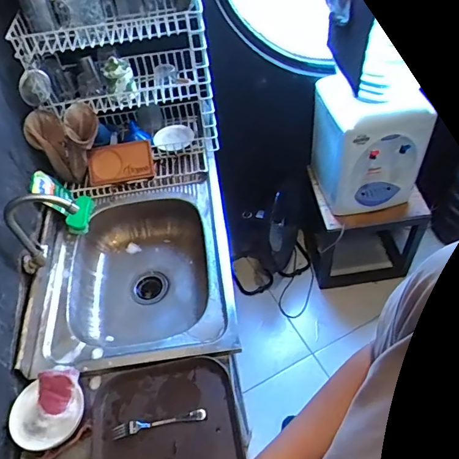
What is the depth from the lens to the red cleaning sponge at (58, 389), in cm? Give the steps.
Edges: (58, 369), (58, 414)
Physical span across the view ≈ 9.4 cm
Apparent span = 414 − 369 = 45 px
Focal length ≈ 420 px
Distance = focal length × physical span ÷ apparent span = 420 × 9.4 ÷ 45 = 87.7 cm
